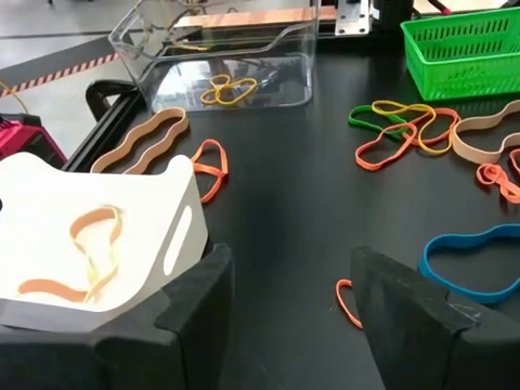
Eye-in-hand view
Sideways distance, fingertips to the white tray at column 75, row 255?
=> left 18.7 centimetres
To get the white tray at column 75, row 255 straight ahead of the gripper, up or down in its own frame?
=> down
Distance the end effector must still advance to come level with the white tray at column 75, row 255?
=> 19.3 centimetres
